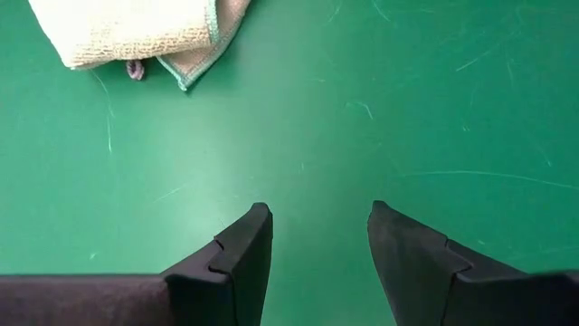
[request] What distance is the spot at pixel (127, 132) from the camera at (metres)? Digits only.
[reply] 0.178
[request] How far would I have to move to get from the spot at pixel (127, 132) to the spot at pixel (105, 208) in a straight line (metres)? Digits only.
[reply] 0.047
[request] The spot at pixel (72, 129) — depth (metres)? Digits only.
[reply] 0.178
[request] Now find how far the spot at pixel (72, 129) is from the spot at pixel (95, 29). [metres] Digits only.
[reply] 0.062
